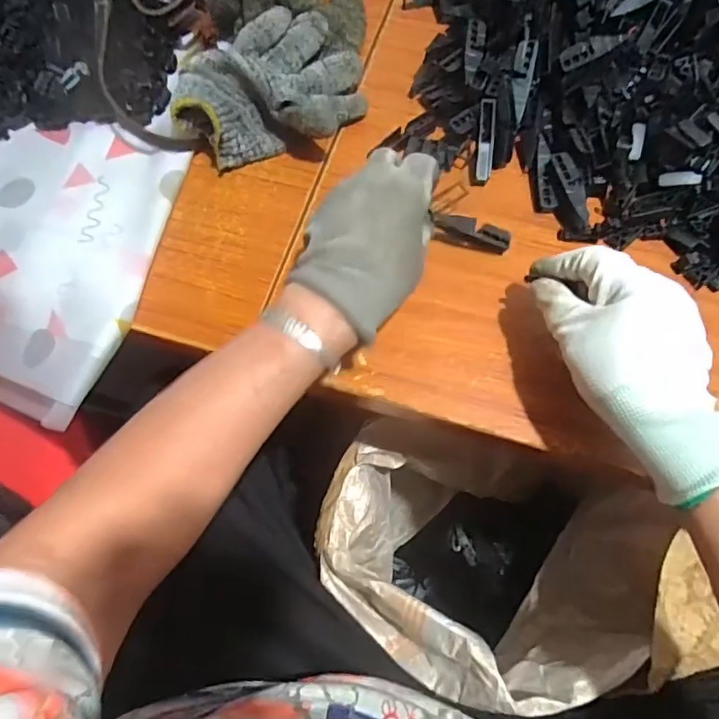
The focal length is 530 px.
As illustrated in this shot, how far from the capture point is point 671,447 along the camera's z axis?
0.276m

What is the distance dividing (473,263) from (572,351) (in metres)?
0.140

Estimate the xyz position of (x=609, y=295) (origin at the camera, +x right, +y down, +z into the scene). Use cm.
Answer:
(14.4, -3.7, 30.9)

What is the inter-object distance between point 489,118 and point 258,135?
192mm

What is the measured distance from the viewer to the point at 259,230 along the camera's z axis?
431mm

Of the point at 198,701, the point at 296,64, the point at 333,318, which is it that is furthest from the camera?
the point at 296,64

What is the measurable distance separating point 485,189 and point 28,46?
425 mm

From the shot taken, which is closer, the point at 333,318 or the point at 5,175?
the point at 333,318

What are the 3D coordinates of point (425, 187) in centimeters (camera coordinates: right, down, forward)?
(4.2, -11.2, 34.6)

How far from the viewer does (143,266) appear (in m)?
0.413

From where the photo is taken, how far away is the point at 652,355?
11.49 inches

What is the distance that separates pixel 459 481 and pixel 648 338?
420 mm

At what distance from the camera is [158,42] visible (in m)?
0.488

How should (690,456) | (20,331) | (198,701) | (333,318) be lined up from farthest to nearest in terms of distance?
(20,331) > (198,701) > (333,318) > (690,456)

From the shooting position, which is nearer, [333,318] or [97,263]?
[333,318]

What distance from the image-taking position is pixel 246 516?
477mm

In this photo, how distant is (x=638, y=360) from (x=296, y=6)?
1.351 feet

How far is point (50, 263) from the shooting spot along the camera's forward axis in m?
0.406

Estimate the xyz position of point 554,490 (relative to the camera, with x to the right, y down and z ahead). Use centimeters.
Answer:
(28.2, 19.1, 77.2)

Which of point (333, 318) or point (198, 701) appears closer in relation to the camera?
point (333, 318)

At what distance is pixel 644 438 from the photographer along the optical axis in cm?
28.5

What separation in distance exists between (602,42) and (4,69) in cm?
51.4

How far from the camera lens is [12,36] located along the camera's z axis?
19.14 inches
